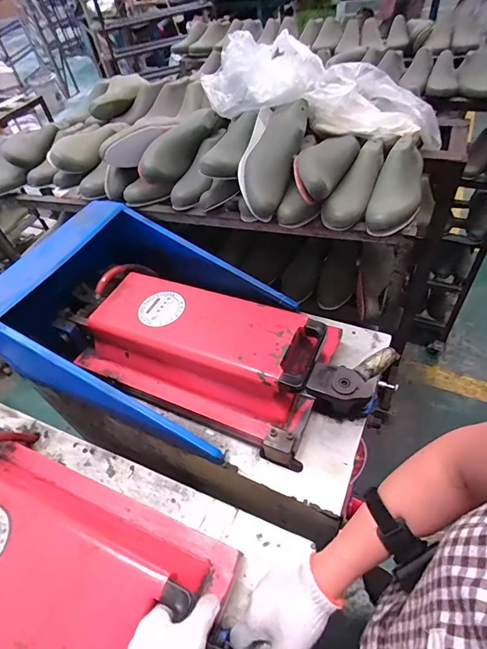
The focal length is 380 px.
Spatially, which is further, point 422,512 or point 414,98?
point 414,98

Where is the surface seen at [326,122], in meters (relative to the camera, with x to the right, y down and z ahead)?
(0.189, -0.462, 0.860)

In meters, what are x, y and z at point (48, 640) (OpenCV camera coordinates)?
(-0.221, 0.360, 0.427)

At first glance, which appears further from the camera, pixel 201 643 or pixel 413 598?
pixel 201 643

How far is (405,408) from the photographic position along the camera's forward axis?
1554mm

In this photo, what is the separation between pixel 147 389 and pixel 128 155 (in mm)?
543

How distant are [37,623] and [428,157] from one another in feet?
3.62

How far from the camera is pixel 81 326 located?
0.81 metres

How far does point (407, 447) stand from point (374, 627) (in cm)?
123.7

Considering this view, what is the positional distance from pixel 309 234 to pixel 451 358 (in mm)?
1363

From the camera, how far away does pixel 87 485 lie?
633 mm

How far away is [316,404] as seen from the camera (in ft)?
2.29

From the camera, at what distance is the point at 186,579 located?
49.7cm

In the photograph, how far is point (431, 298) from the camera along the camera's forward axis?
1.63 metres

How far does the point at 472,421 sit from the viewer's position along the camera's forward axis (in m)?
1.62

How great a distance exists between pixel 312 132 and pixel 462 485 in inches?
31.65

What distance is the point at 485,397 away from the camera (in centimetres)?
163.5

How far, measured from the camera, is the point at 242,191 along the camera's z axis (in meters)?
0.78

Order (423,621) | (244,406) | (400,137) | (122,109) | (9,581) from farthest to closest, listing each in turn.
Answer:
(122,109) > (400,137) > (244,406) > (9,581) > (423,621)

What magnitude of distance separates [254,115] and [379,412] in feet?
3.94

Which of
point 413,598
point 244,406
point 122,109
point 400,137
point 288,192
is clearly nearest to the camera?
point 413,598

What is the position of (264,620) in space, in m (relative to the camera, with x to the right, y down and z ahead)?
(0.025, 0.352, 0.447)

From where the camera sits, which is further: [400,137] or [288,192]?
[400,137]
